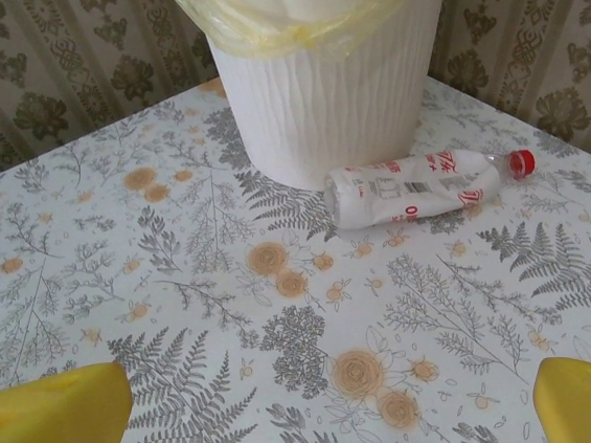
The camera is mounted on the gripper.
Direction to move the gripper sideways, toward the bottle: right.
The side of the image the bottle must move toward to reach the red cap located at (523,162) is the right.
